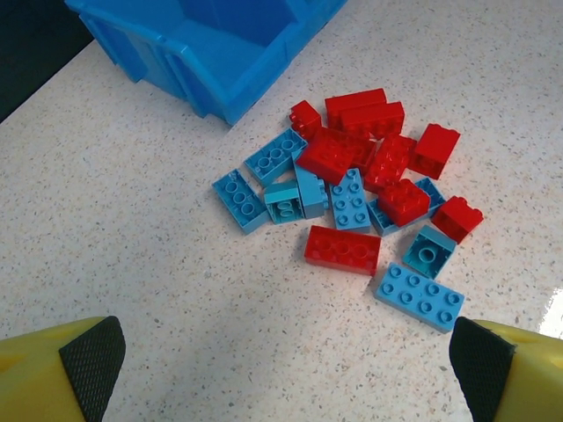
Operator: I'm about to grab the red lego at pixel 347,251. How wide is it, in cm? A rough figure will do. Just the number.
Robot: 3
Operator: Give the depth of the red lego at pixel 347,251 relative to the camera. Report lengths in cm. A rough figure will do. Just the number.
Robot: 30
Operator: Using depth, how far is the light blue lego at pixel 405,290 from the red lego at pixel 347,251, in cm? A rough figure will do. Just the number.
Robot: 6
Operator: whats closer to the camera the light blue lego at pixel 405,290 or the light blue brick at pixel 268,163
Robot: light blue lego
